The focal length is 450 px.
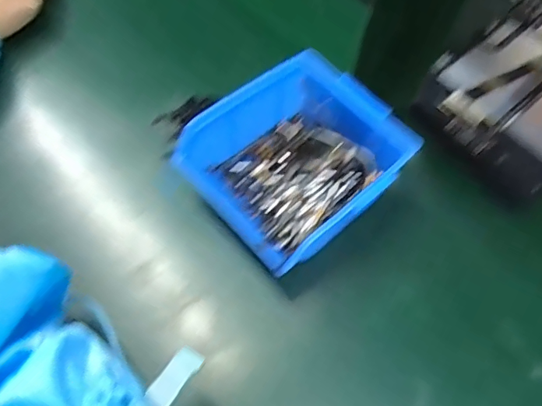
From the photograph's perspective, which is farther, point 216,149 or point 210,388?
point 216,149

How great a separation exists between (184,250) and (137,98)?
9.38 inches

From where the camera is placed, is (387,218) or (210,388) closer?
(210,388)

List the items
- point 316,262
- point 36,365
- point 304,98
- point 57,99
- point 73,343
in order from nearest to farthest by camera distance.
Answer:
point 36,365 → point 73,343 → point 316,262 → point 304,98 → point 57,99

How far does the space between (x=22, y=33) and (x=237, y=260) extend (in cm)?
29.9

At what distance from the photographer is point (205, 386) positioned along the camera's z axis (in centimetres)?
31.3

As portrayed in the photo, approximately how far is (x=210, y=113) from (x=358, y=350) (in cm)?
21.0

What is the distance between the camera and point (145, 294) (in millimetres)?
337

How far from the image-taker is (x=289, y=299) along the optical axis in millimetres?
337

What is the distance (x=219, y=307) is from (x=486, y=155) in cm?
25.5

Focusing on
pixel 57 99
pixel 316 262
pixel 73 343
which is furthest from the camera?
pixel 57 99

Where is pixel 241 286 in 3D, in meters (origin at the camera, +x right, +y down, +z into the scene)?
(-0.020, 0.060, 0.330)

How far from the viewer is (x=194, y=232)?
346 mm

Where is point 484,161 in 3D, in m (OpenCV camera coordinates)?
(0.185, -0.036, 0.376)

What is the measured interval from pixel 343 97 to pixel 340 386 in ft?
0.726

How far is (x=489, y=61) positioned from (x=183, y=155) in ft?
1.046

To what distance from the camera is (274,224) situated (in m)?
0.339

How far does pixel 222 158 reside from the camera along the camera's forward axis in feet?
1.191

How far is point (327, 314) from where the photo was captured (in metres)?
0.345

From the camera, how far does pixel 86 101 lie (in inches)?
17.99

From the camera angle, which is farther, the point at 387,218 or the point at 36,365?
the point at 387,218

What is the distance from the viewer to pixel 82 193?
384mm

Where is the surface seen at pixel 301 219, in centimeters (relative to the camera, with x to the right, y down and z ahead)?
(2.4, 1.3, 34.1)
